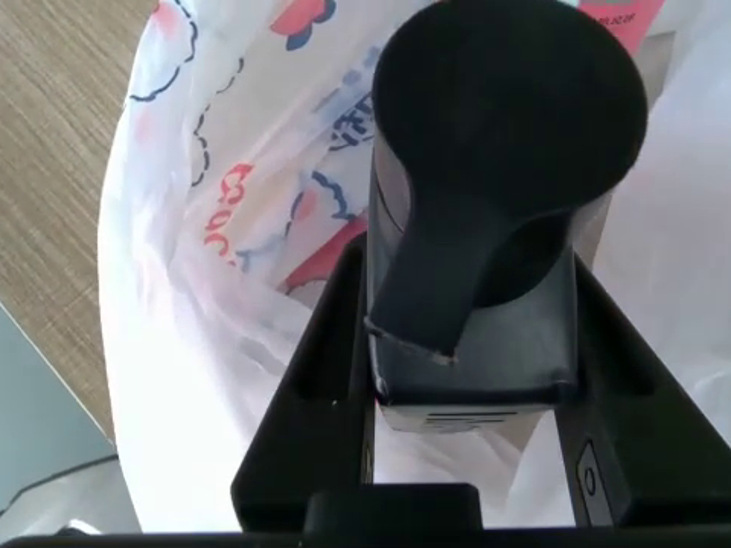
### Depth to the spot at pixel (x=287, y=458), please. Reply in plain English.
About 2.9 inches.

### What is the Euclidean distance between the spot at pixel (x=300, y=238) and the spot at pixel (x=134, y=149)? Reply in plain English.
~3.0 inches

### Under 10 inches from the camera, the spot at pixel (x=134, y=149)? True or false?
true

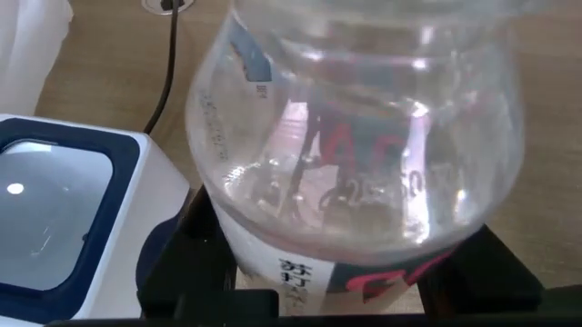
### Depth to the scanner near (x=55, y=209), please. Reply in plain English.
About 6.1 inches.

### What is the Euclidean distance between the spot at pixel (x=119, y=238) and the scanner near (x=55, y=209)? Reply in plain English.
~1.6 inches

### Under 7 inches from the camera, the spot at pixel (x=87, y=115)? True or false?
false

